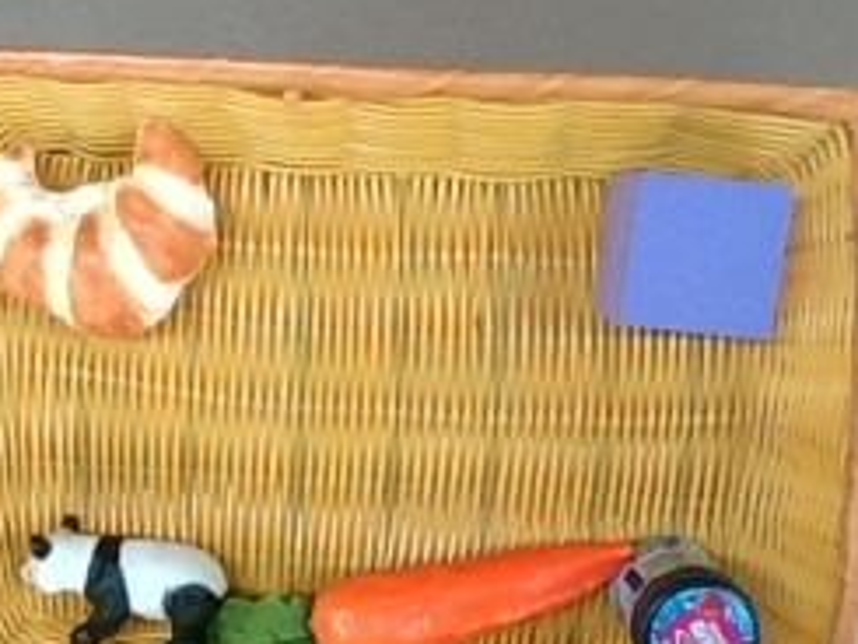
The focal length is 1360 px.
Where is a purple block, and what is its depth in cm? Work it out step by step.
Pixel: (688, 243)
Edges: (684, 331), (701, 175)
Span in pixels = sqrt((701 - 684)^2 + (331 - 175)^2) = 157 px
Actual span: about 6.1 cm
Distance from the camera = focal length * actual span / span in pixels = 1360 * 6.1 / 157 = 52.8 cm
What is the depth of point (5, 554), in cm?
61.5
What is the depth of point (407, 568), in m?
0.604
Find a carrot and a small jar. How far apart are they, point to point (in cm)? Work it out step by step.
Carrot: at (376, 621), depth: about 58.8 cm
Small jar: at (698, 631), depth: about 52.5 cm
Difference in the image plane: about 12.2 cm
Depth difference = 58.8 - 52.5 = 6.3 cm
Straight-line distance = sqrt(difference in the image plane^2 + depth difference^2) = sqrt(12.2^2 + 6.3^2) = 13.7 cm
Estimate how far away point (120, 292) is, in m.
0.559
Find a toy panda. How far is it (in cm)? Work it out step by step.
Pixel: (127, 575)
Edges: (22, 572), (213, 615)
Span in pixels = sqrt((213 - 22)^2 + (615 - 572)^2) = 196 px
Actual span: about 8.7 cm
Distance from the camera = focal length * actual span / span in pixels = 1360 * 8.7 / 196 = 60.4 cm
